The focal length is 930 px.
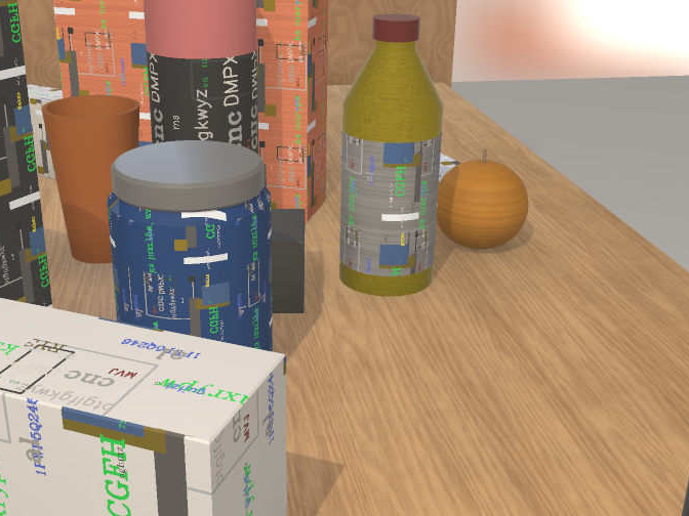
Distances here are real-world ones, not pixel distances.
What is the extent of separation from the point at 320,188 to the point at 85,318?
42.1 cm

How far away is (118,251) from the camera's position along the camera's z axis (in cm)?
47.3

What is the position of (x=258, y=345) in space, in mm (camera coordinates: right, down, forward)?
(-46, 47, 500)

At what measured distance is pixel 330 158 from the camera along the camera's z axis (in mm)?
919

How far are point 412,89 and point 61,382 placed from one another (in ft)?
1.08

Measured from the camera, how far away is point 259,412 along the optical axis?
340 mm

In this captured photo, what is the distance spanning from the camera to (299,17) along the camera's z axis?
0.69m

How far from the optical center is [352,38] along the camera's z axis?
1192mm

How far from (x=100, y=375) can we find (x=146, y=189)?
0.440 ft

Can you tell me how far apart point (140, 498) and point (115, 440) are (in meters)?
0.02

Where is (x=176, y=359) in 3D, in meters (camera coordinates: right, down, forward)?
(-0.063, 0.038, 0.350)

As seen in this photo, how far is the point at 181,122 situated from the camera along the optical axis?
24.76 inches

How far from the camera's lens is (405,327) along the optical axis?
1.943 ft

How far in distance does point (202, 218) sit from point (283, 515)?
0.15 m

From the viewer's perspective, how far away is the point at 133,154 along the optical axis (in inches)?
19.27

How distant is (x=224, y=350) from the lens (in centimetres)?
35.8

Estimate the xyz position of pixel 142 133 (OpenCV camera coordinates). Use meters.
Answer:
(-0.165, -0.102, 0.758)
